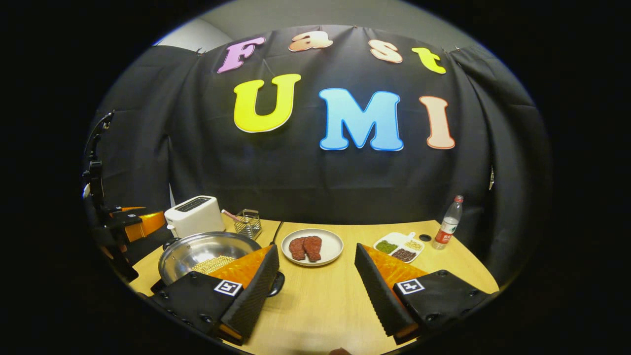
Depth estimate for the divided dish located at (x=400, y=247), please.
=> Approx. 44.6 centimetres.
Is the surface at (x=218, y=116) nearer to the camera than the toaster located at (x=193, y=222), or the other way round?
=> The toaster located at (x=193, y=222).
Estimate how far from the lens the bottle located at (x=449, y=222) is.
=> Approx. 37.3 centimetres.
